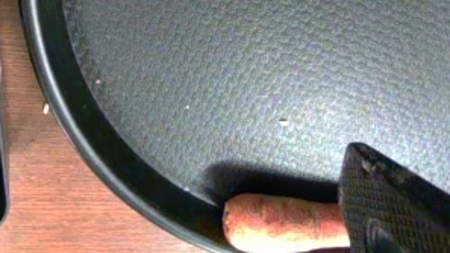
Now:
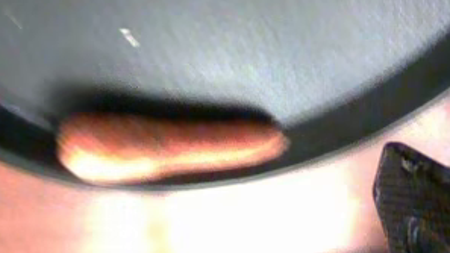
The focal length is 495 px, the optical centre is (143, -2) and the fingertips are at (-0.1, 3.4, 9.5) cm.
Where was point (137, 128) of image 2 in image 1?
[293, 207]
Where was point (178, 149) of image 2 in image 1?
[330, 229]
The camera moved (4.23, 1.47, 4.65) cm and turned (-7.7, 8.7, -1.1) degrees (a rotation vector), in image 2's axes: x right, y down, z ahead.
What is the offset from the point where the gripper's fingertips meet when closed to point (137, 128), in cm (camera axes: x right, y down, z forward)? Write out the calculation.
Same point in image 1: (293, 207)
Lens distortion: small
With the camera's turn undone = (293, 207) rotated by (7.7, -8.7, 1.1) degrees = (206, 129)
Parallax in x = 206 - 137 = 69 px
Pixels from centre = 206 - 143 = 63 px
Depth = (focal length * move right - pixels from centre * move ahead) / parallax = (495 * 4.23 - 63 * 4.65) / 69 = (2093.85 - 292.95) / 69 = 1800.9 / 69 = 26.1 cm
Right of the camera = (x - centre x) * depth / focal length = (137 - 143) * 26.1 / 495 = -0.3 cm
Down from the camera = (y - centre y) * depth / focal length = (128 - (-2)) * 26.1 / 495 = 6.9 cm
Offset = (right, down, depth) - fingertips = (-0.3, 6.9, 26.1) - (-0.1, 3.4, 9.5) = (-0.2, 3.5, 16.6) cm
If I closed now, would that point be between the fingertips? no
